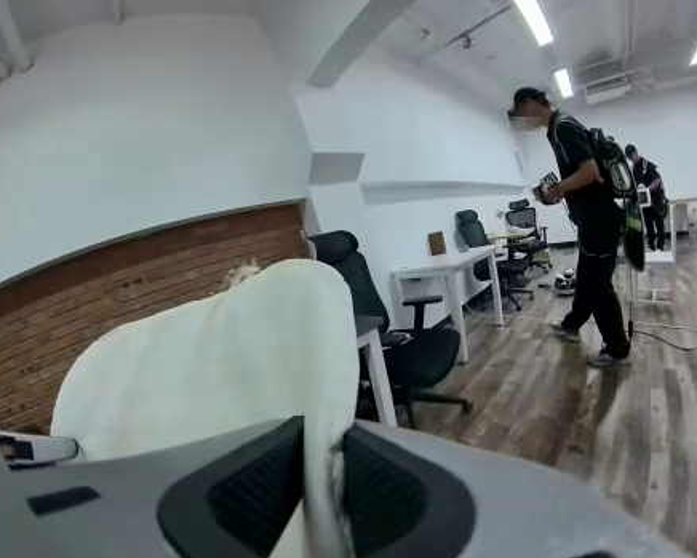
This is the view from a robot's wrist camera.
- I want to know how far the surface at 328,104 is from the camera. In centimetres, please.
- 142.7 cm or so.
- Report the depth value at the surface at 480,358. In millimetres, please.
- Approximately 1718 mm.
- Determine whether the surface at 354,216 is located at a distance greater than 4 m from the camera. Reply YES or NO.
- NO
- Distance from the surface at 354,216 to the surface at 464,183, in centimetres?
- Estimated: 201.4 cm.
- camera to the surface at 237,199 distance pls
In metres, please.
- Somewhere near 1.256 m.
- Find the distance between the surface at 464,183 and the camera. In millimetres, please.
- 2861 mm or so.
